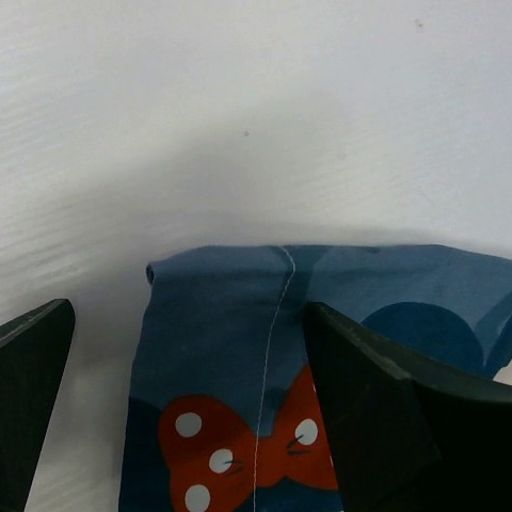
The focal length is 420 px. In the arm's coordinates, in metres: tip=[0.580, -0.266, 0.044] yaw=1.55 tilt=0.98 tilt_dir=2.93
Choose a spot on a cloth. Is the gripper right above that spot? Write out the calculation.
Cloth: at (219, 320)
Spot straight below the gripper: (185, 309)
Gap right in the picture ≈ 0.012 m
Gap up in the picture ≈ -0.004 m
Picture right, in the arm's axes = (cos(yaw), sin(yaw)) = (cos(1.55), sin(1.55)) = (0.021, 1.000)
Picture up, in the arm's axes = (-sin(yaw), cos(yaw)) = (-1.000, 0.021)
Move = gap right · picture right + gap up · picture up = 0.012 · (0.021, 1.000) + (-0.004) · (-1.000, 0.021) = (0.004, 0.012) m
Target = tip + move = (0.580, -0.266) + (0.004, 0.012) = (0.584, -0.254) m
Distance to move = √(0.004² + 0.012²) = 0.013 m
Lined up (within 0.02 m)? 0.013 < 0.02, so yes
